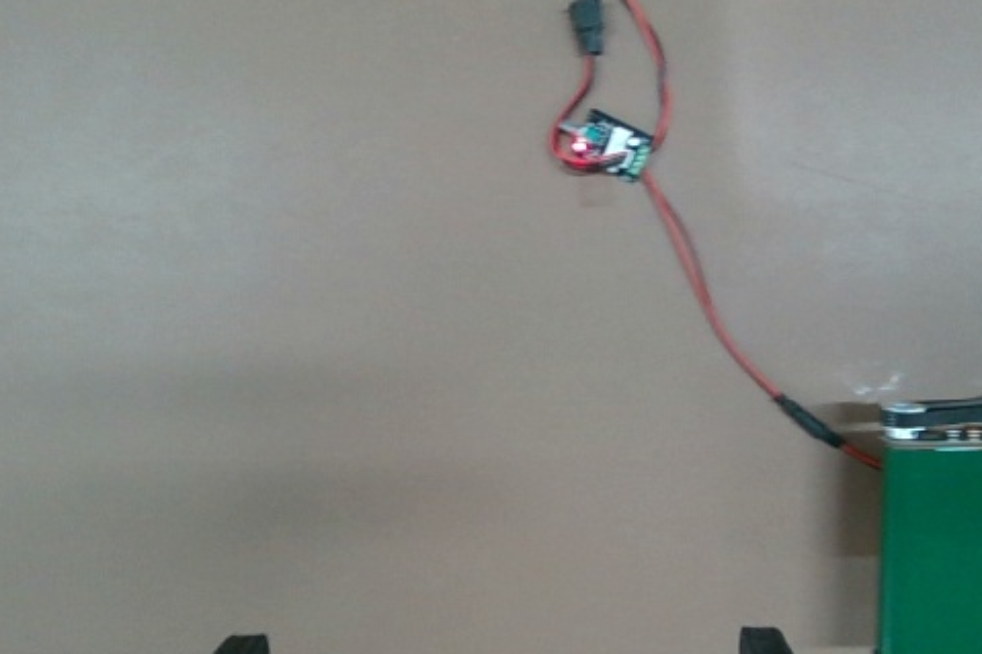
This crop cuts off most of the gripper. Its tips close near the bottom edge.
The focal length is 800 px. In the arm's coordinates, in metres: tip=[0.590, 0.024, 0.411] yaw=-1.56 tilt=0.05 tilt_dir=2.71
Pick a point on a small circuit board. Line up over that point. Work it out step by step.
Small circuit board: at (605, 136)
Where the gripper would land: (557, 360)
Error right in the picture ~ 0.038 m
Error up in the picture ~ 0.158 m
Picture right, in the arm's axes = (cos(yaw), sin(yaw)) = (cos(-1.56), sin(-1.56)) = (0.011, -1.000)
Picture up, in the arm's axes = (-sin(yaw), cos(yaw)) = (1.000, 0.011)
Move = error right * picture right + error up * picture up = 0.038 * (0.011, -1.000) + 0.158 * (1.000, 0.011) = (0.158, -0.036) m
Goal = tip + move = (0.590, 0.024) + (0.158, -0.036) = (0.748, -0.012) m
Distance to move = sqrt(0.158**2 + (-0.036)**2) = 0.162 m
Already lined up (within 0.02 m)? 0.162 >= 0.02, so no
